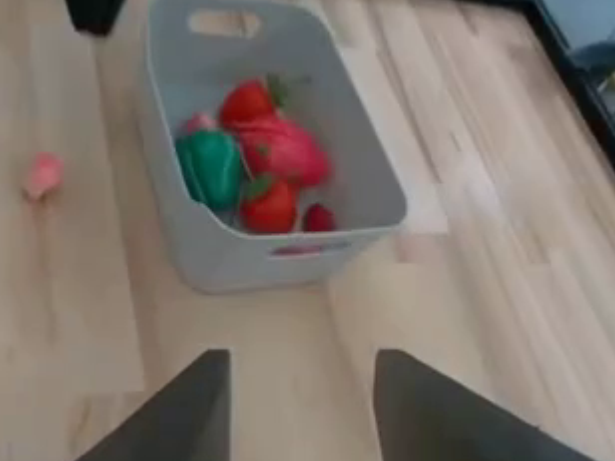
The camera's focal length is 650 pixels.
camera-to-point (x=424, y=108) distance (cm): 62.1
far object point (x=12, y=6) vs point (x=432, y=92): point (x=432, y=92)
camera range to point (x=48, y=36) (cm): 47.1
depth to point (x=418, y=154) (cm): 58.2
point (x=456, y=46) vs point (x=68, y=136) closest: point (x=68, y=136)
straight-line distance point (x=432, y=92) to point (x=424, y=108) (cm): 3.0
direct distance point (x=418, y=154)–point (x=68, y=136) (cm): 29.8
